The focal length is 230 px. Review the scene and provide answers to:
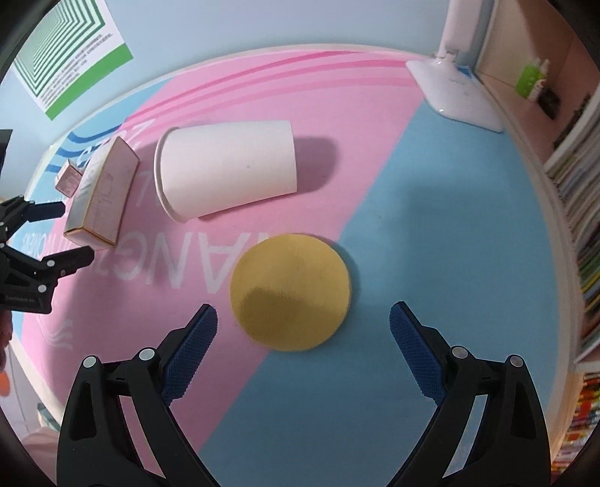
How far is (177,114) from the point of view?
0.23m

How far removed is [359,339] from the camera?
12.9 cm

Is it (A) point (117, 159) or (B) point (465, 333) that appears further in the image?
(A) point (117, 159)

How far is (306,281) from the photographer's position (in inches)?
5.43

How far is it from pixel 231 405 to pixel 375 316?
112 mm

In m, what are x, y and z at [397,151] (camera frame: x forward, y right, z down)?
(0.176, 0.082, -0.080)

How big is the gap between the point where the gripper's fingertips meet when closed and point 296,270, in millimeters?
24

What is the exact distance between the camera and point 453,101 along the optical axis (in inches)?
7.61

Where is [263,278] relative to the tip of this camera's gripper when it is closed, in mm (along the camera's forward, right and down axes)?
(11, -26, -15)

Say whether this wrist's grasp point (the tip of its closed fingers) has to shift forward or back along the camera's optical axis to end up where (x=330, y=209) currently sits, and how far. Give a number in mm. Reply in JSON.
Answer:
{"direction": "forward", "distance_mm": 32}

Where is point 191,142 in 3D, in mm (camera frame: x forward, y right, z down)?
(117, -67, -61)

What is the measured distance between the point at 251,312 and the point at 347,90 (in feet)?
0.80

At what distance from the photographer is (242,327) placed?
0.429 ft

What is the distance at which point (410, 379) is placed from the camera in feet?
0.38

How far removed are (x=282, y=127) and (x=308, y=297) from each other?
103 mm

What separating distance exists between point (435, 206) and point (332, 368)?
138 millimetres

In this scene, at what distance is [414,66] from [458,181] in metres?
0.21

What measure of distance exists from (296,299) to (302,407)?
2.79 inches

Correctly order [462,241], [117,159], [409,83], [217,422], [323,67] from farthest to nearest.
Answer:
[323,67]
[409,83]
[117,159]
[462,241]
[217,422]

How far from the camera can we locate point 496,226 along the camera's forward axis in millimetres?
144

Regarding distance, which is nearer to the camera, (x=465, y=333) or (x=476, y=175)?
(x=465, y=333)

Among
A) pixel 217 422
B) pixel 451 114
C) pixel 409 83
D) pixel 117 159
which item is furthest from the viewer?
pixel 409 83

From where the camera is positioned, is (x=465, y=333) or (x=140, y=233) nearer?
(x=465, y=333)

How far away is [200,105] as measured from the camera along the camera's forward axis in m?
0.23

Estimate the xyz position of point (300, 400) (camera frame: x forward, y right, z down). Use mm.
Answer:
(118, -2, 97)

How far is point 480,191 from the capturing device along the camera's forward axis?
0.16 meters

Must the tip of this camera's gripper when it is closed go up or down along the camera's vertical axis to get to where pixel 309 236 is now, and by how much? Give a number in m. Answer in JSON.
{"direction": "up", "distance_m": 0.041}
